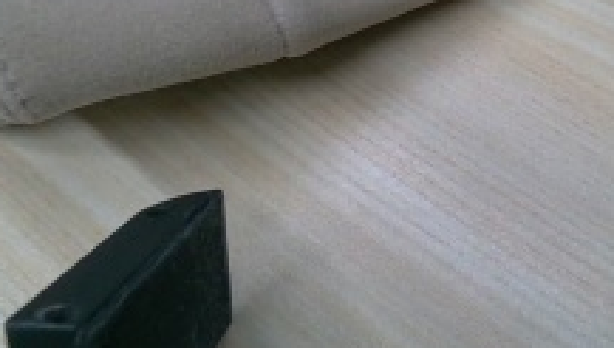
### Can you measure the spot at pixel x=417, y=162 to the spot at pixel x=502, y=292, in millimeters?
Roughly 29 millimeters in a straight line.

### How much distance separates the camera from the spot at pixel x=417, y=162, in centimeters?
That's 11.4 centimeters.

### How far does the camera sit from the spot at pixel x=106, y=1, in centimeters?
Maybe 11.4 centimeters.

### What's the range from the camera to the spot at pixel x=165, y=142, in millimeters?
Close to 124 millimeters.

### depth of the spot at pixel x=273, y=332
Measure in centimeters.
It's about 10.2 centimeters away.

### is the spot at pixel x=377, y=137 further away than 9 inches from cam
nope

